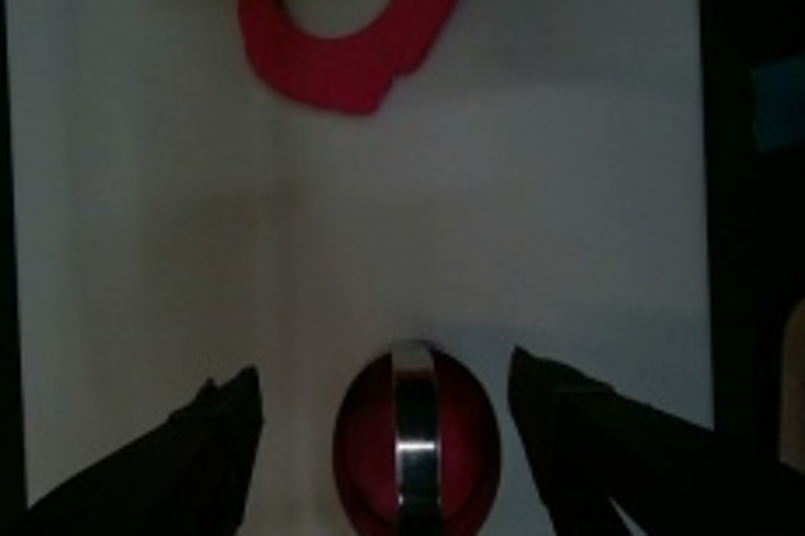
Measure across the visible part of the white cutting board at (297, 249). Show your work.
Actual span ≈ 24.6 cm
Edge pixels: (21, 258), (703, 237)
Apparent span = √((703 − 21)² + (258 − 237)²) = 682 px
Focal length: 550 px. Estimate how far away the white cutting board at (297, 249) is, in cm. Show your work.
Depth = focal length × actual span ÷ apparent span = 550 × 24.6 ÷ 682 = 19.8 cm
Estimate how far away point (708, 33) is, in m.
0.185
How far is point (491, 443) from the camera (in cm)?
18.1
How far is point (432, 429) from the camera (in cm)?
13.3
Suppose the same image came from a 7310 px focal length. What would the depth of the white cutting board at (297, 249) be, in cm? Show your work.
Depth = focal length × actual span ÷ apparent span = 7310 × 24.6 ÷ 682 = 263.7 cm
